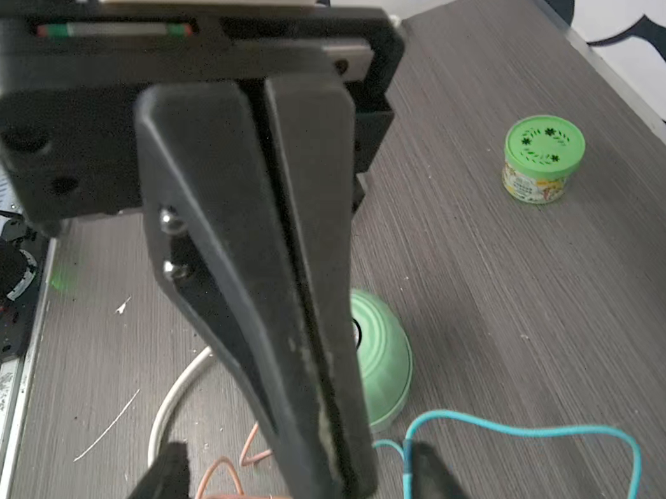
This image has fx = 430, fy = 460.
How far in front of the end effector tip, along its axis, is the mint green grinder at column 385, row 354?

0.151 m.

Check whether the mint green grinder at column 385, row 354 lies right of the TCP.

Yes.

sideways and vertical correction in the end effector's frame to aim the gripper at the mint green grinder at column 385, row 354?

0.042 m to the right and 0.111 m down.

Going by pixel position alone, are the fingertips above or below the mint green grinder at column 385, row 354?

Below.

